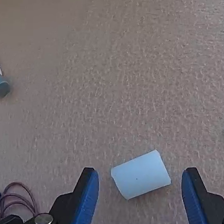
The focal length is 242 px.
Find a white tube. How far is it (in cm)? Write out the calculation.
Location: (140, 178)
Edges: (116, 186), (165, 166)
Size in the image = √((165 − 116)² + (186 − 166)²) = 53 px
Real size ≈ 3.0 cm
Depth = focal length × real size ÷ size in the image = 242 × 3.0 ÷ 53 = 13.7 cm
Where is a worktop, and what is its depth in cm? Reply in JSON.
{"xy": [177, 44], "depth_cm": 16.7}
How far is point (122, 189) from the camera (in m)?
0.134
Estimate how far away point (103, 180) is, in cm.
14.8
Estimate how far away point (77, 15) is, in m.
0.198
